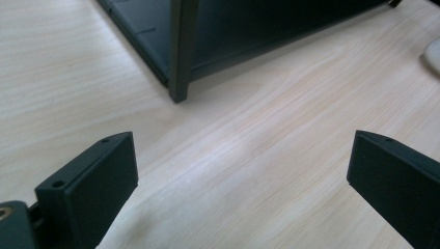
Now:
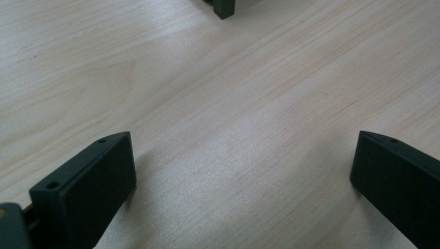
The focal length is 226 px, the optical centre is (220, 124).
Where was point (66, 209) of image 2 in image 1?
on the gripper
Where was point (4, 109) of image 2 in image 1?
out of view
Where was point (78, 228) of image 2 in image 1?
on the gripper
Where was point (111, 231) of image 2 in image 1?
out of view
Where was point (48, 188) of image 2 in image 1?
on the gripper
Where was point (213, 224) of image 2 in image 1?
out of view
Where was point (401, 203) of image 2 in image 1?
on the gripper
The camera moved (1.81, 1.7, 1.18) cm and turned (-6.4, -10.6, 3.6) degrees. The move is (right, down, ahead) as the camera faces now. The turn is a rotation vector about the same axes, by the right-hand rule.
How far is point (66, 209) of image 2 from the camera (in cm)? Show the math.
In image 1: it moves with the camera, so can't triangulate
Depth by eye ≈ 5.7 cm
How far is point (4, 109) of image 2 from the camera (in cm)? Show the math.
In image 1: out of view, so can't triangulate
Depth by eye ≈ 14.8 cm
